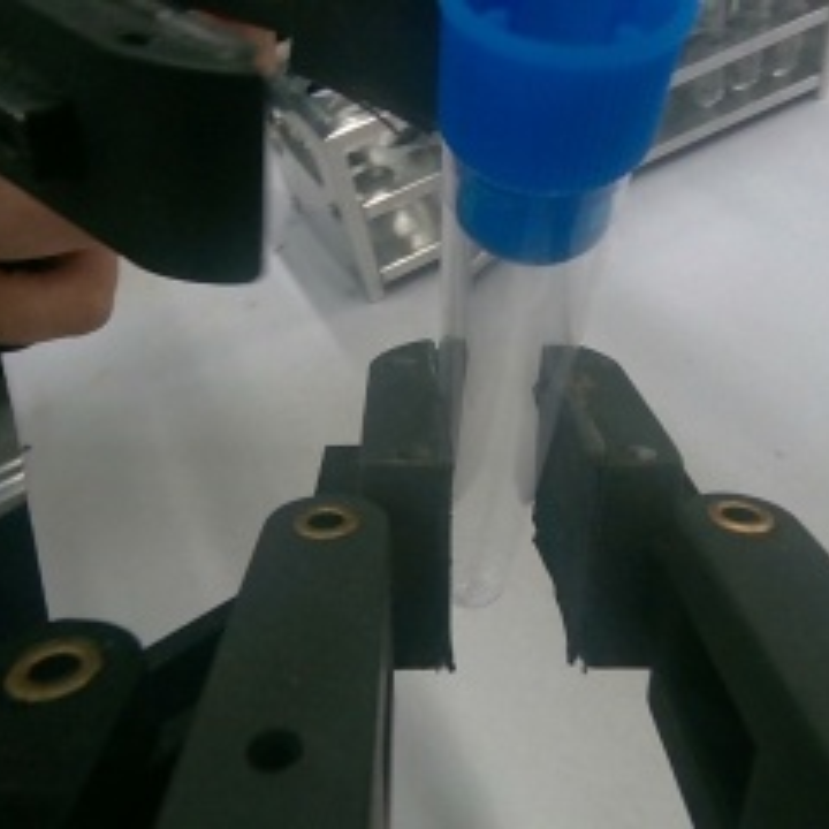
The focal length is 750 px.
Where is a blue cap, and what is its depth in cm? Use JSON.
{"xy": [554, 63], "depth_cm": 4.2}
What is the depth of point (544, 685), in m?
0.19
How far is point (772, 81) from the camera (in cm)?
34.3
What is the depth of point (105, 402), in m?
0.30
